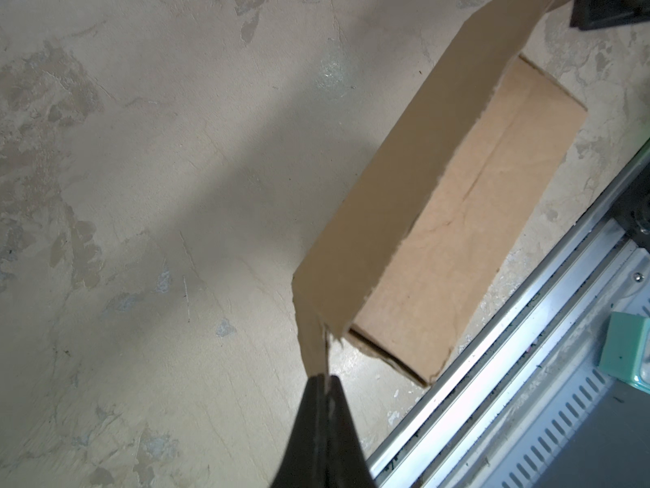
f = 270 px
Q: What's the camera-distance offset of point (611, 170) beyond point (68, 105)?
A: Behind point (68, 105), at a greater camera distance, sits point (611, 170), by 5.6 centimeters.
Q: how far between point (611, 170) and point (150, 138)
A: The segment joining point (611, 170) and point (150, 138) has a length of 49.3 centimeters.
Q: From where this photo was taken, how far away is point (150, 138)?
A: As far as I can tell, point (150, 138) is 25.8 centimeters from the camera.
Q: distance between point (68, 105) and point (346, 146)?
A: A string stretched from point (68, 105) to point (346, 146) would measure 26.7 centimeters.
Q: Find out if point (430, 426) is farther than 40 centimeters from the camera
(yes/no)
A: no
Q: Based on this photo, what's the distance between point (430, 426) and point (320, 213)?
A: The segment joining point (430, 426) and point (320, 213) has a length of 22.4 centimeters.
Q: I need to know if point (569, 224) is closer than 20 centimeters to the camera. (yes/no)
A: no
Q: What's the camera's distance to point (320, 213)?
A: The photo places point (320, 213) at a depth of 27.1 centimeters.
